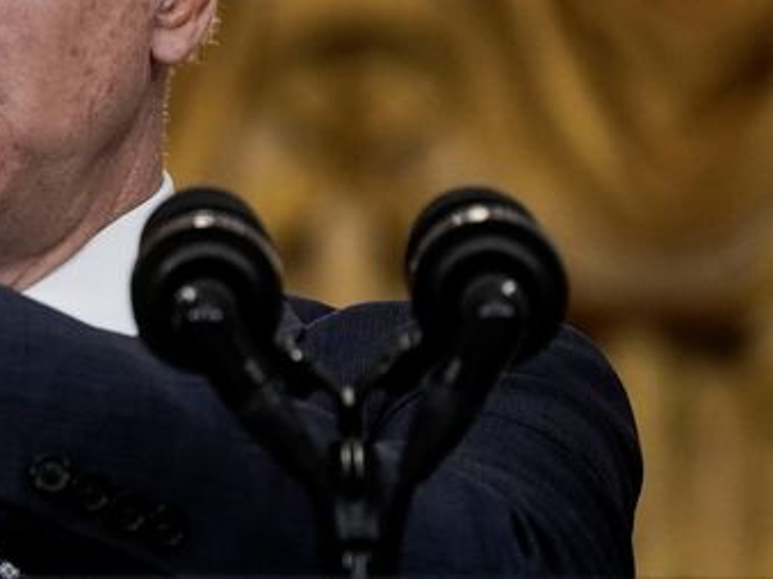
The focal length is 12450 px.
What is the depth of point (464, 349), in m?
3.685
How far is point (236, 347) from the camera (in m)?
3.680
